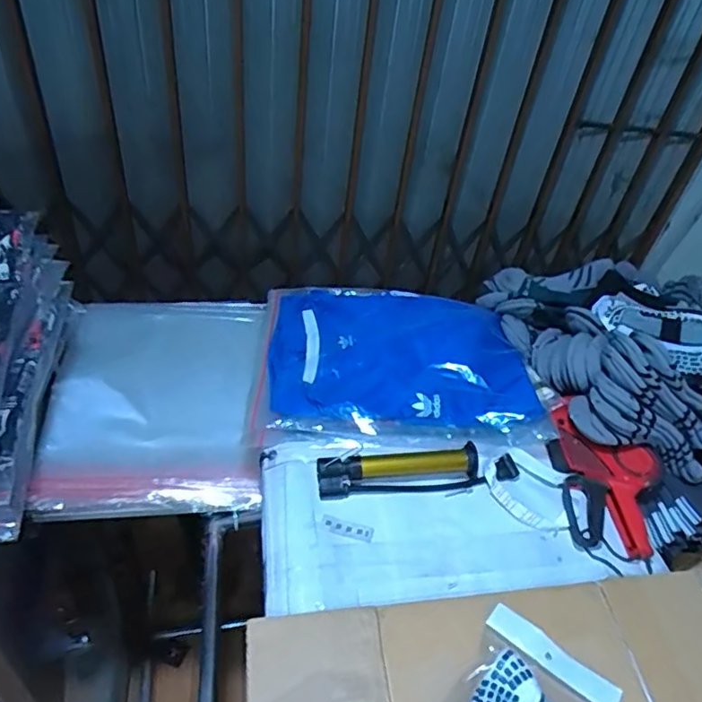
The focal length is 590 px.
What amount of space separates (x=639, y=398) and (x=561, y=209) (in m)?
1.346

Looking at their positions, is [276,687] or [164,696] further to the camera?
[164,696]

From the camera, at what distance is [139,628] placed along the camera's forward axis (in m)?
1.519

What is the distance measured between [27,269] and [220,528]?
1.319ft

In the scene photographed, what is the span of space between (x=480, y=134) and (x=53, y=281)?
53.25 inches

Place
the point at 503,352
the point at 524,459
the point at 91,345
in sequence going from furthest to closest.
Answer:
the point at 91,345
the point at 503,352
the point at 524,459

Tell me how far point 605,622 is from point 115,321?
865mm

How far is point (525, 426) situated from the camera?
2.506 feet

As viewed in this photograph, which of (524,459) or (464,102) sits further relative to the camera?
(464,102)

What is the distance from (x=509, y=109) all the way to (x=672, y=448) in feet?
4.208

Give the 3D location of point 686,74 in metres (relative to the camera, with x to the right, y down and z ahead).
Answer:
(0.964, -0.792, 1.668)

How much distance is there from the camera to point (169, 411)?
901 millimetres

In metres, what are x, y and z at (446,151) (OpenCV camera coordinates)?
(0.293, -0.602, 1.802)

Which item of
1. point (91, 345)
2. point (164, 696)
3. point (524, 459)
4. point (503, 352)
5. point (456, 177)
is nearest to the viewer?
point (524, 459)

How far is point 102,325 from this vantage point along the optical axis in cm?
102.0

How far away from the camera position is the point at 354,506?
689mm

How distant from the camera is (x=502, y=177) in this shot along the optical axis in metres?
1.860

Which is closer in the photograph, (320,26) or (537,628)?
(537,628)

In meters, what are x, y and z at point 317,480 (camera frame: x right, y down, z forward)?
(-0.038, 0.153, 0.698)

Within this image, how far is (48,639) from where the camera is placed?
3.472ft

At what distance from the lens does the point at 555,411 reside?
30.13 inches

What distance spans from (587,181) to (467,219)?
0.396 m

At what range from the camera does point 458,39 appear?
5.181 feet
